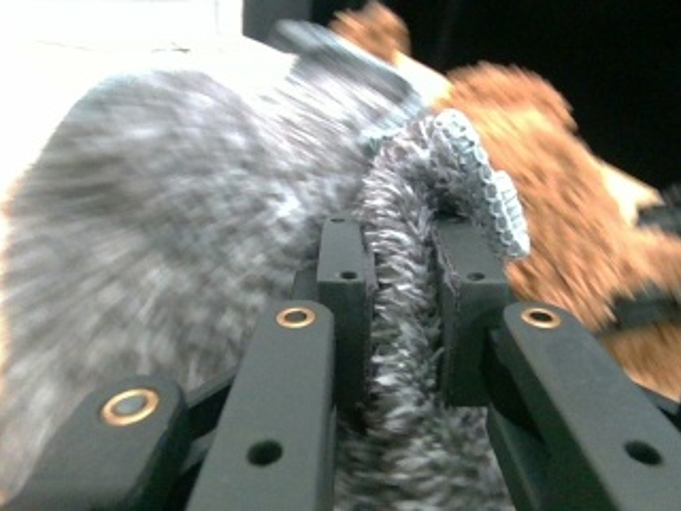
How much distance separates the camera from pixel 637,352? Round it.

22 cm from the camera.

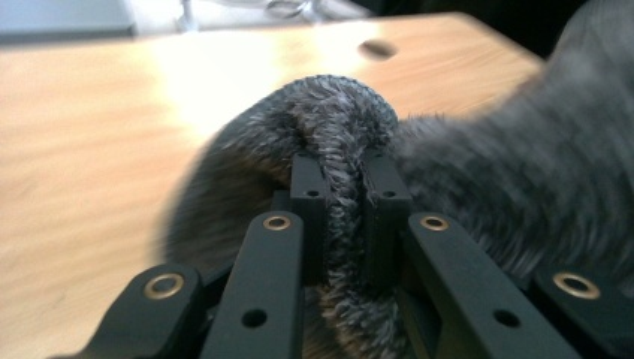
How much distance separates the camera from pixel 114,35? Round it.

151 cm from the camera.

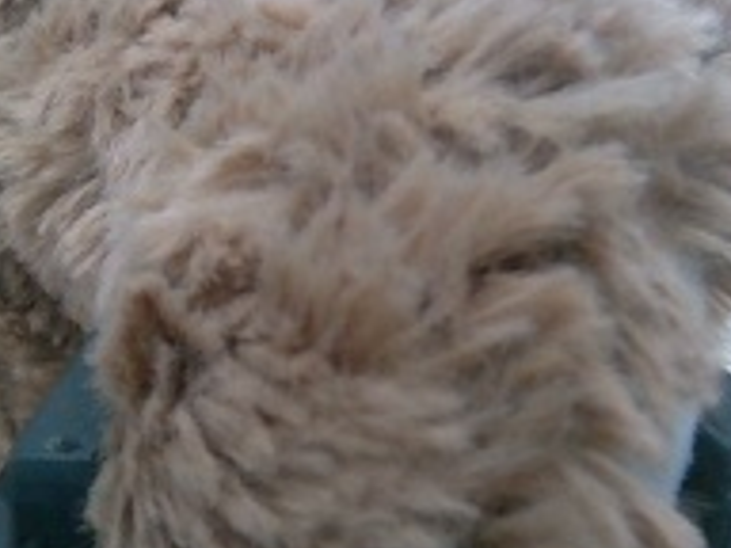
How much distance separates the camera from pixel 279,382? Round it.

6 cm from the camera.

